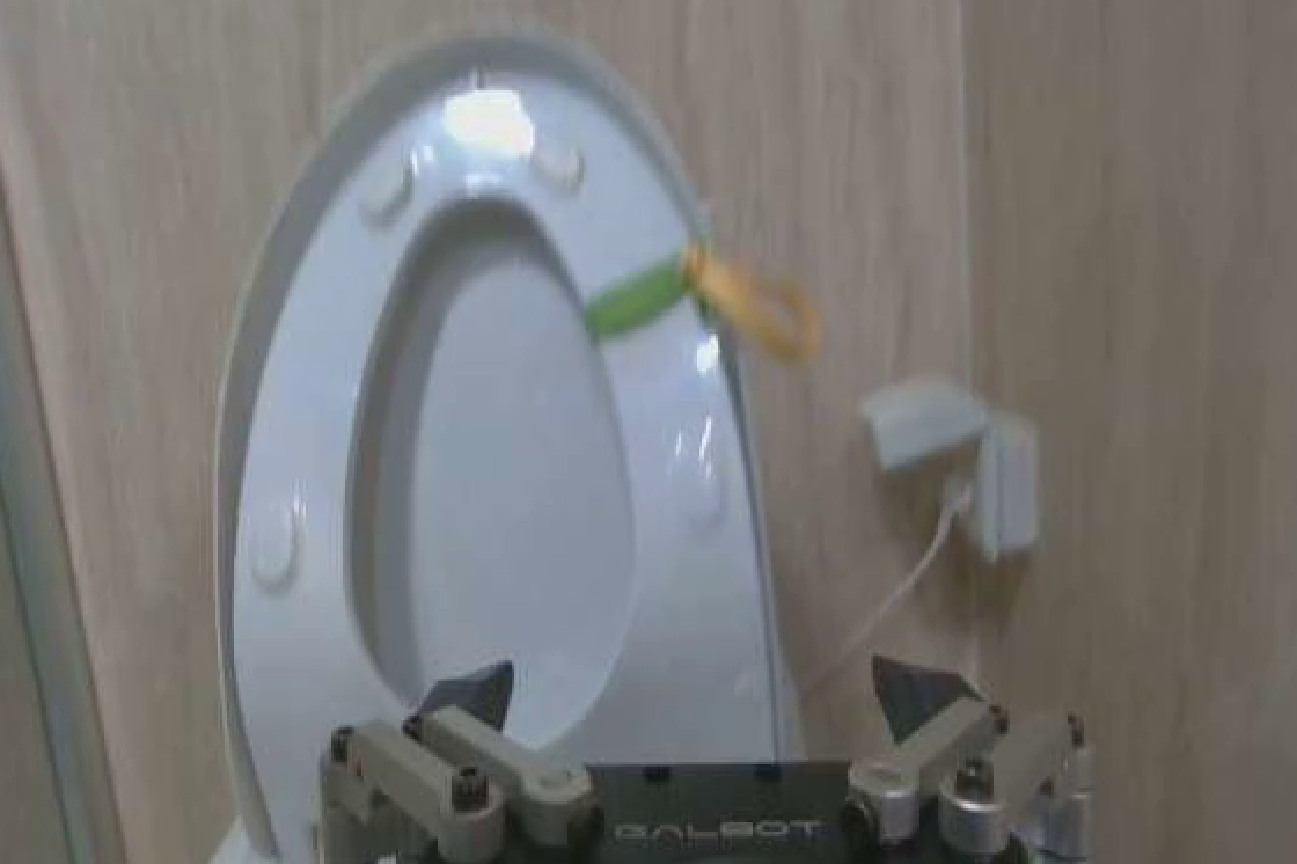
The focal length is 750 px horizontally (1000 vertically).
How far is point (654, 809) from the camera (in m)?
0.136
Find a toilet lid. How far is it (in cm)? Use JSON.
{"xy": [462, 487], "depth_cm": 58.8}
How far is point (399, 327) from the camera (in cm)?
56.0
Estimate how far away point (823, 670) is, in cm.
91.7
